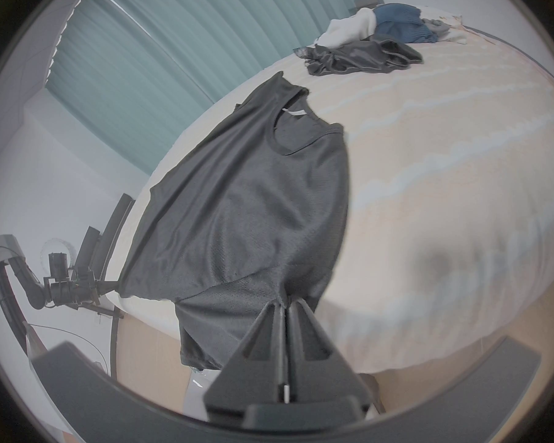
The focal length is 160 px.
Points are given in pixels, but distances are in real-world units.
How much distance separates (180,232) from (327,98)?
298 mm

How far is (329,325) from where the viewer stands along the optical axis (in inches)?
3.24

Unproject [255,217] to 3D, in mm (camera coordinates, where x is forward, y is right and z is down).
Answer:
(147, -20, -4)

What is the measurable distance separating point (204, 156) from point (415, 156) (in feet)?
1.078

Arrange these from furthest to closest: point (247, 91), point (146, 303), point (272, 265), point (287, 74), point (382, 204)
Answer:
point (247, 91), point (287, 74), point (146, 303), point (272, 265), point (382, 204)

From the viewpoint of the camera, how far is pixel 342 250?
3.85 inches

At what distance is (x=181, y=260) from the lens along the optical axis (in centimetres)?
18.5

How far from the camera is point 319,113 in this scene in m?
0.182

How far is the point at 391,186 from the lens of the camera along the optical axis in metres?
0.095

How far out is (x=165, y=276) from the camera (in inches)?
7.64

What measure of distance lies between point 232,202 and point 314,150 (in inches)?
4.10

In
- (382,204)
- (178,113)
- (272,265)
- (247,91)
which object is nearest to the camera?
(382,204)

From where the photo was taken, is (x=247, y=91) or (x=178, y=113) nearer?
(x=247, y=91)

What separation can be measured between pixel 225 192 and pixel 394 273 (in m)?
0.193

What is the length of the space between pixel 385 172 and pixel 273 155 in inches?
4.84

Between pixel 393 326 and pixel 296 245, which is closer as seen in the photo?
pixel 393 326

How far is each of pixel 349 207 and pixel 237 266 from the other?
4.03 inches

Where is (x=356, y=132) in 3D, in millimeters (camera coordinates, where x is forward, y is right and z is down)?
(134, 79, -88)

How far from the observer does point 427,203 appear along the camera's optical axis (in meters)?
0.075

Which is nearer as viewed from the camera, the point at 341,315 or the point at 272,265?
the point at 341,315

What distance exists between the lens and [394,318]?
66mm

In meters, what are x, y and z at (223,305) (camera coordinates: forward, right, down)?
(0.129, -0.048, 0.075)

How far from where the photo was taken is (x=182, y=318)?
146 millimetres
